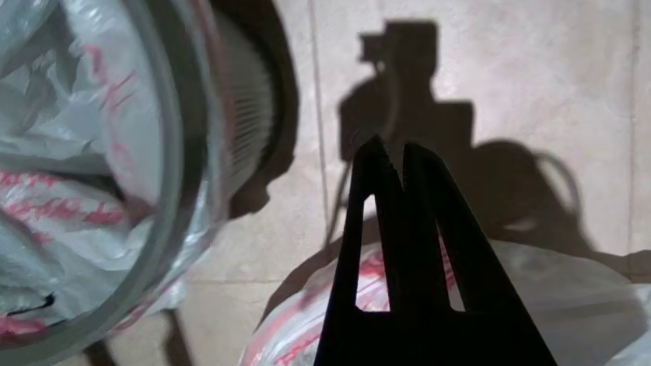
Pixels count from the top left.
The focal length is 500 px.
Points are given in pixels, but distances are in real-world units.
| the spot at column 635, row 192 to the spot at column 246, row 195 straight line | 15 inches |
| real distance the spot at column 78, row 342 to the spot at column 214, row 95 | 6 inches |
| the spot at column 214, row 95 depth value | 10 inches |
